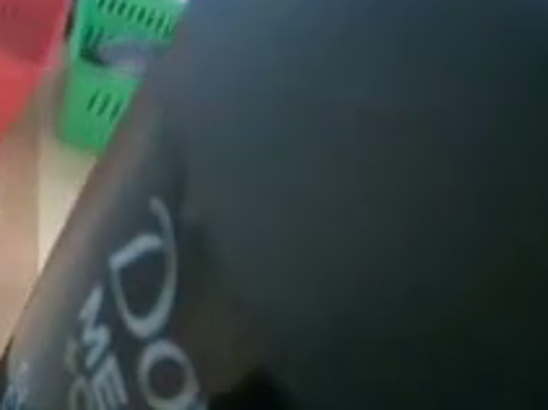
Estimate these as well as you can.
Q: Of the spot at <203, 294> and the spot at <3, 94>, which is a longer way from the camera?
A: The spot at <3, 94>.
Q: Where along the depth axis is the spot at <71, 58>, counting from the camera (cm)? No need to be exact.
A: 44 cm.
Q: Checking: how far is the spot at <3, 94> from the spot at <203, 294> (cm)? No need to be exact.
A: 39 cm.
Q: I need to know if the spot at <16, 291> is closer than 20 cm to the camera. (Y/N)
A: N.
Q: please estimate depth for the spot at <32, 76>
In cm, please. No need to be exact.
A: 41 cm.
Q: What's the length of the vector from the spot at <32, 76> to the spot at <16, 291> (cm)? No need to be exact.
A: 11 cm.
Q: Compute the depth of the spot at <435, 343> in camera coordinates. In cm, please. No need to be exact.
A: 5 cm.
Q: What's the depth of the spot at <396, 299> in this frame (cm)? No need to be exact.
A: 5 cm.
